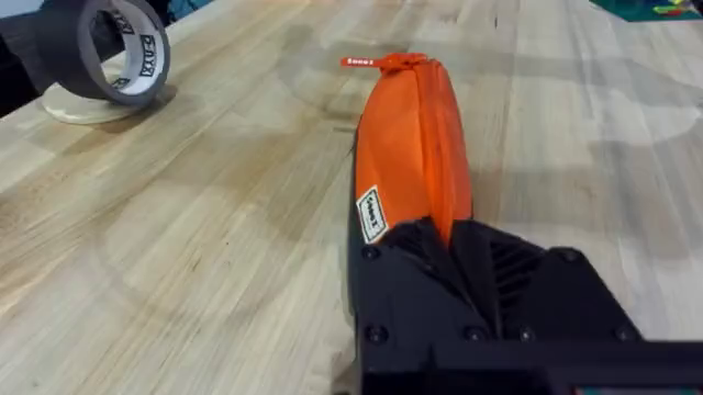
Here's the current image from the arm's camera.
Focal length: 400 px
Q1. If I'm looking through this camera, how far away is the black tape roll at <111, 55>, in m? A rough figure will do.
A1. Depth: 0.47 m.

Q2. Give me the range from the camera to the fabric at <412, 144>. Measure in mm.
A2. Close to 233 mm.

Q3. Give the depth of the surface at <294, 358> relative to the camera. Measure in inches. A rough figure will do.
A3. It's about 9 in away.

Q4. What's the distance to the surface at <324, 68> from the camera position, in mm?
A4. The camera is 479 mm from the surface at <324, 68>.

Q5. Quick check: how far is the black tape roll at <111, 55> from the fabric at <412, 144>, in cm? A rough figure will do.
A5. About 42 cm.

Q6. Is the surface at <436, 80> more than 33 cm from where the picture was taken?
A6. Nope.

